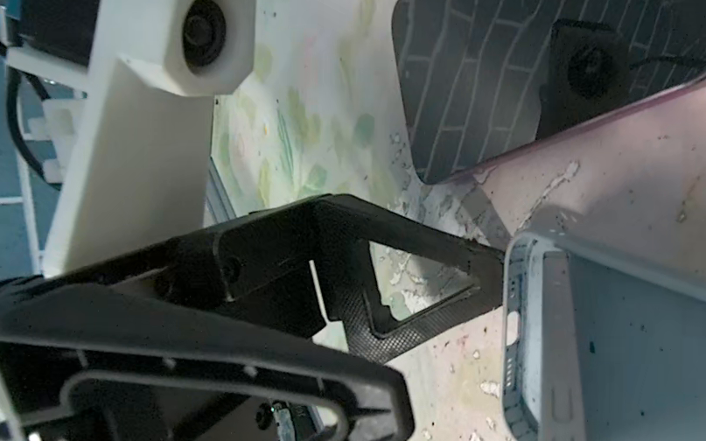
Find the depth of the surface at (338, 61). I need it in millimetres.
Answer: 334 millimetres
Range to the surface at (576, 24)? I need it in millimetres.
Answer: 159 millimetres
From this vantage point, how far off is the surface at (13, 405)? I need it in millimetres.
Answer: 134 millimetres
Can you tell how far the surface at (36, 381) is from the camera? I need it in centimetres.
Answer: 13.9 centimetres
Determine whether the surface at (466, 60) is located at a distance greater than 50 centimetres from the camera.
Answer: No
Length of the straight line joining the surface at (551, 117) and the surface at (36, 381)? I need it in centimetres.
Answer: 13.3 centimetres
